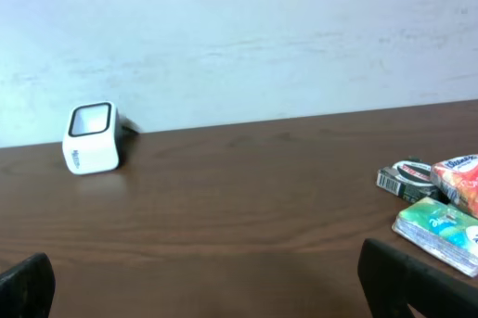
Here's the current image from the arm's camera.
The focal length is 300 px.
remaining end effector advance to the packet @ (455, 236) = 146 millimetres
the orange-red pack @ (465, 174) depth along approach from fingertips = 206 millimetres
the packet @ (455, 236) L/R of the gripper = Right
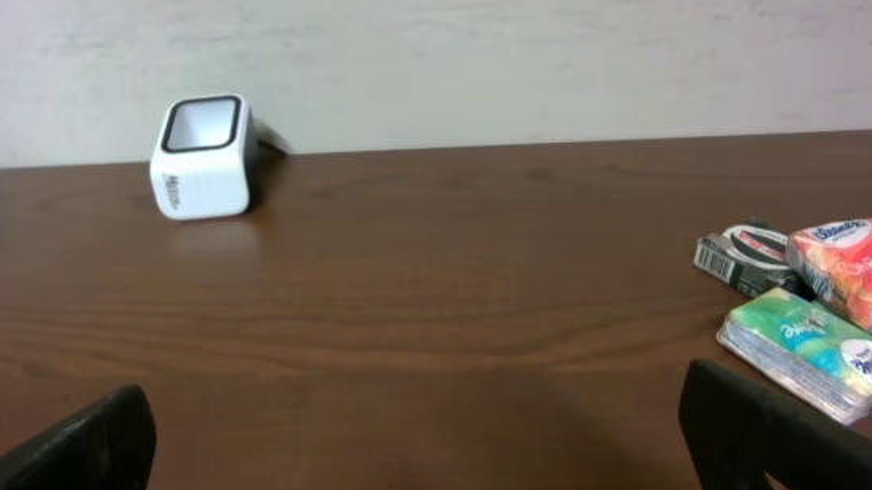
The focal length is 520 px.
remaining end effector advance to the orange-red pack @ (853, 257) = 203 millimetres
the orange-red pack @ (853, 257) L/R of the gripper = Right
